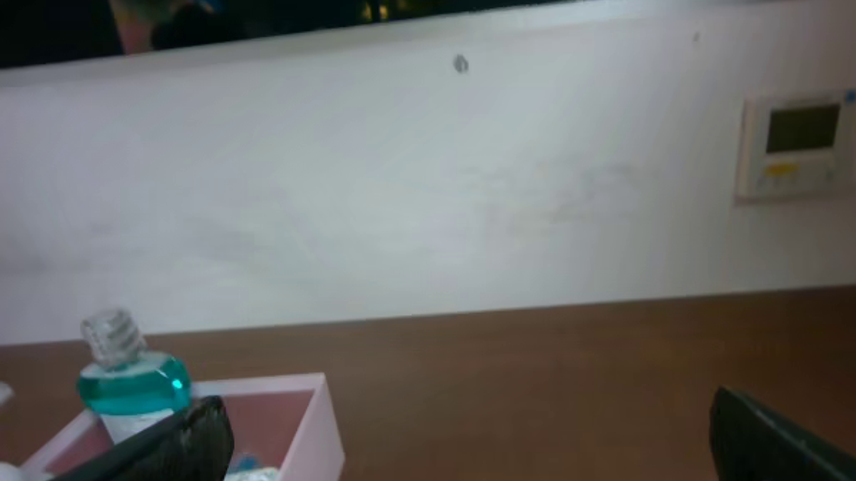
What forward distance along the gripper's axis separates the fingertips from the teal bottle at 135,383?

19.8 centimeters.

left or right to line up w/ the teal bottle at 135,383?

Left.

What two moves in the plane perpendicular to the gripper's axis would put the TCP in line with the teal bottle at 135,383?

23.9 centimeters left, then 16.2 centimeters down.

